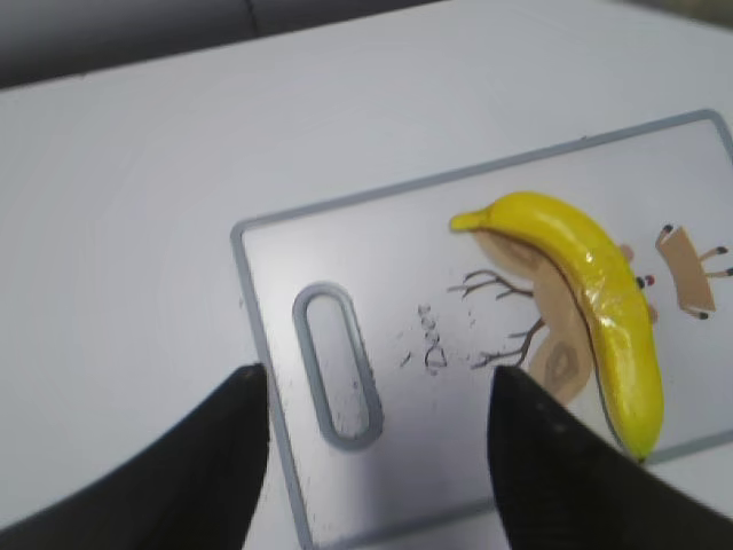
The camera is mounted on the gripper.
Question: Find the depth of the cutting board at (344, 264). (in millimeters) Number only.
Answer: 381

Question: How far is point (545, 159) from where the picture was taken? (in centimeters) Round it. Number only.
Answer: 39

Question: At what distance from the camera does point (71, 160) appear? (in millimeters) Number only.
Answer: 400

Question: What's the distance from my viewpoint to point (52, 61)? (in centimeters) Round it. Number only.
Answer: 44

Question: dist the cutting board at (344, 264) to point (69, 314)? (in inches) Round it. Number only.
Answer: 7

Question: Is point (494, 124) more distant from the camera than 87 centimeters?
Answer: no

